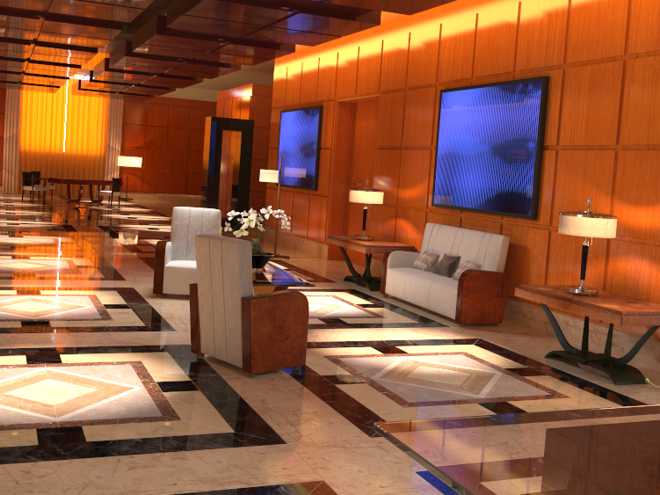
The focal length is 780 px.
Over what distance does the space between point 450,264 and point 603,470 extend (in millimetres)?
6642

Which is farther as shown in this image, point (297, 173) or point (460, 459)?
point (297, 173)

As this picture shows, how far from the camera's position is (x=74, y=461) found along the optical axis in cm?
378

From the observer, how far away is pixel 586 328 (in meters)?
6.81

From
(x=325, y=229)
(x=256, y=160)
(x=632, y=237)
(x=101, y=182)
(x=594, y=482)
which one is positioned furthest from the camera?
(x=101, y=182)

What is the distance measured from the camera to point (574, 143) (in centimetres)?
752

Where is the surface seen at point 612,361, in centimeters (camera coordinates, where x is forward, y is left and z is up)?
(635, -226, -91)

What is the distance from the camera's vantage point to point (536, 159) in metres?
7.94

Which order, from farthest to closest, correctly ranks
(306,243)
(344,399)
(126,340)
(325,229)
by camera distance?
(306,243) → (325,229) → (126,340) → (344,399)

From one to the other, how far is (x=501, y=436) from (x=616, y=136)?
5368 mm

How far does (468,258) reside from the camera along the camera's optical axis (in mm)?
8562

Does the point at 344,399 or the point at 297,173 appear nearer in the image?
the point at 344,399

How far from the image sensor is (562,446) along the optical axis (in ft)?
7.47

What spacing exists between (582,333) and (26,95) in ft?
75.5

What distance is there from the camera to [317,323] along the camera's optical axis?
7.63 metres

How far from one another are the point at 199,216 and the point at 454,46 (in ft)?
12.3

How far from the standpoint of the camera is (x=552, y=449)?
224cm

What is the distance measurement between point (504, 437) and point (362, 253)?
33.5 feet

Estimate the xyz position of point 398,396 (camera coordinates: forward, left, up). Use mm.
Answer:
(5328, -461, -1001)

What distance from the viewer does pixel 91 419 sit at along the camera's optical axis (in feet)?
14.4

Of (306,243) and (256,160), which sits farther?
(256,160)

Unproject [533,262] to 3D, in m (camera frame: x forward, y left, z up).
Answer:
(8.06, -2.08, -0.15)

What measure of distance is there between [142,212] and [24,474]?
1822 cm
